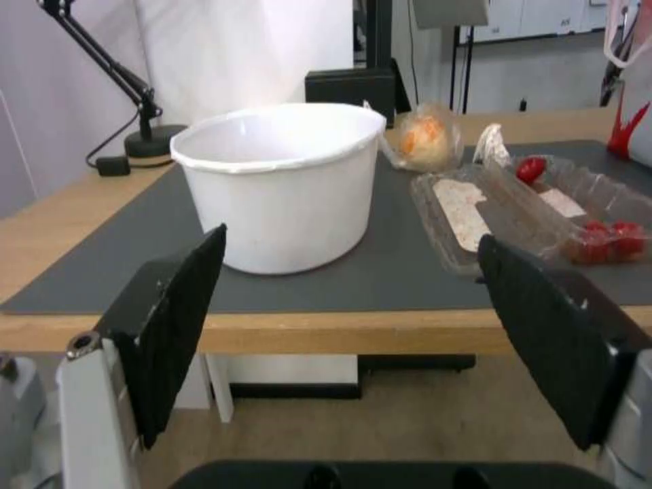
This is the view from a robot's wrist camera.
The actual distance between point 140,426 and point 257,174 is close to 204 mm.
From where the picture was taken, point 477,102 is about 3216 mm away.
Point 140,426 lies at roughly 77 mm from the camera.
